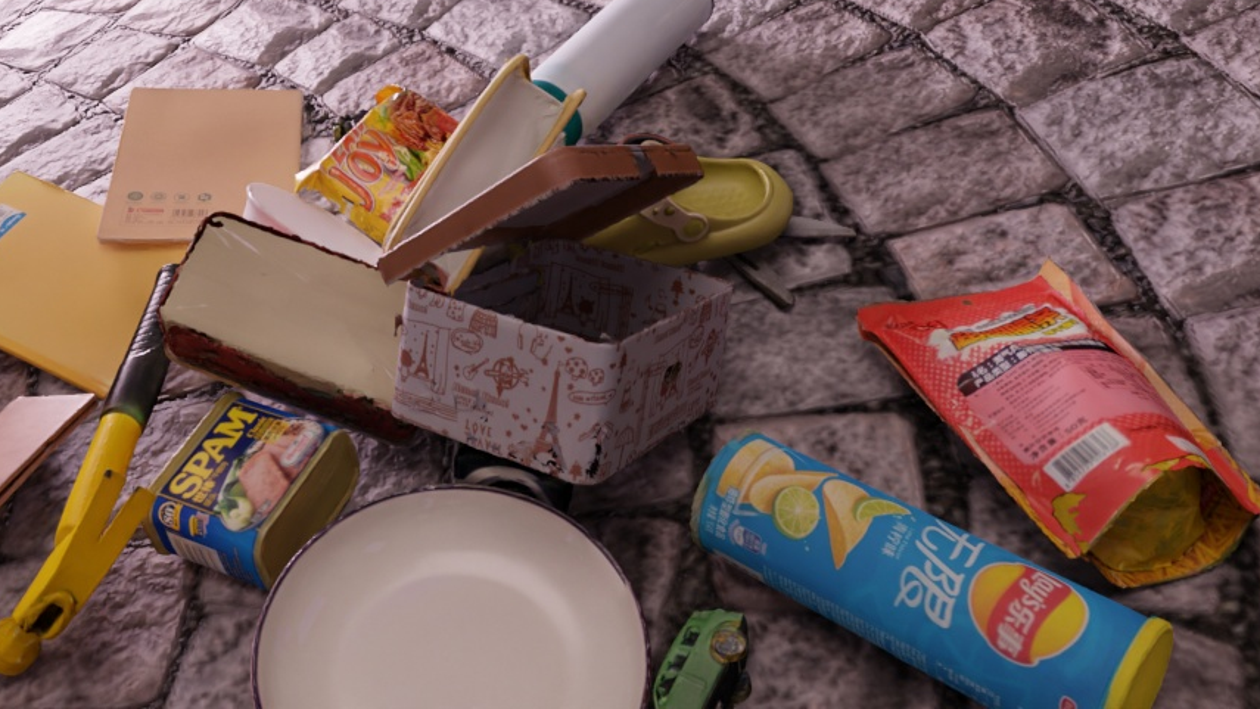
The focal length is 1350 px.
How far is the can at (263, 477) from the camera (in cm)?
78.3
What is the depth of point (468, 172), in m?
0.879
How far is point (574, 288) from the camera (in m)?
0.674
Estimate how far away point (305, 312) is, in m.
0.774
